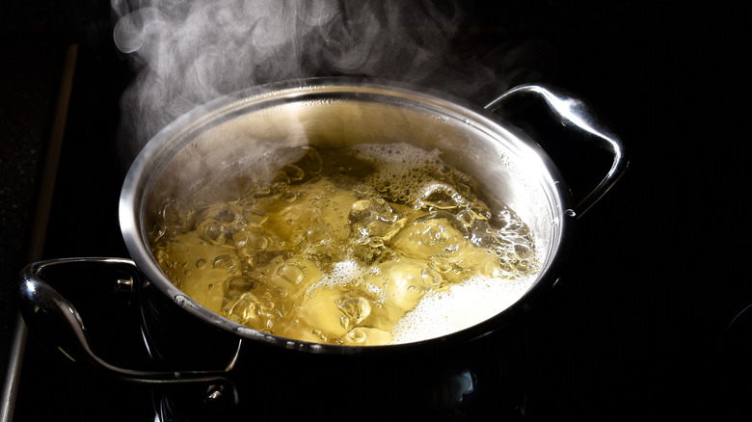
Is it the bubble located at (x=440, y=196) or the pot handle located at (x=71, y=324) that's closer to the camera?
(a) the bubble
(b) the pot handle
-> b
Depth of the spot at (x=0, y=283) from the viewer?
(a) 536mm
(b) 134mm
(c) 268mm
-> a
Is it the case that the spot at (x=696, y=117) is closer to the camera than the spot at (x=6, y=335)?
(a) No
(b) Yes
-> a
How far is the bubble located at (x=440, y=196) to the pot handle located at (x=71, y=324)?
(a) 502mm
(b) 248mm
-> b
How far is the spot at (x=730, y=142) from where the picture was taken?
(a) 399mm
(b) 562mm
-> b
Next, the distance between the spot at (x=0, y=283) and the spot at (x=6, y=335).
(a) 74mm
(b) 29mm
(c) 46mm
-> c
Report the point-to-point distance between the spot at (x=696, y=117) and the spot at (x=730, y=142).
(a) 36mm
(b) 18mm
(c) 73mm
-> a
